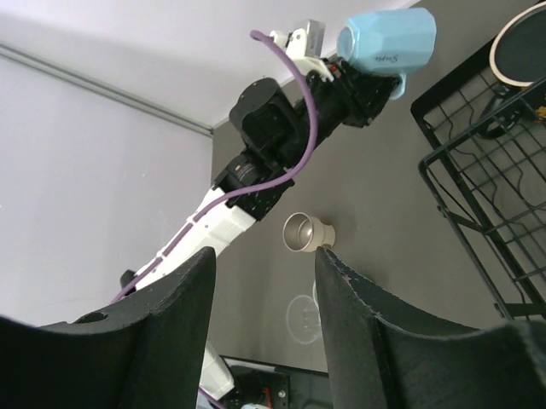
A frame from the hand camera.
how far away is the blue mug near <388, 41> from the camera in this shot
[1] 88 cm
[2] 40 cm
[2]
How far away does point <22, 262> sit from the point where this was shot?
[1] 76 cm
[2] 135 cm
[1]
Estimate the distance that separates point <408, 112> and the blue mug near <388, 41>.
[1] 211 cm
[2] 25 cm
[3] 103 cm
[4] 50 cm
[2]
Please tell me the depth of point <2, 267> as seen from the camera.
[1] 73 cm
[2] 108 cm
[1]
Estimate the camera's range to the ribbed cup near <303, 317>.
[1] 71 cm
[2] 49 cm
[1]
What's the as-the-crow-flies distance from point <22, 262> to point <20, 106>?
[1] 18 cm
[2] 38 cm
[2]
How far does point <485, 192> lie from the point of view of this shot?
[1] 95 cm
[2] 49 cm
[2]
Say the depth of point <20, 106>.
[1] 81 cm
[2] 132 cm
[1]
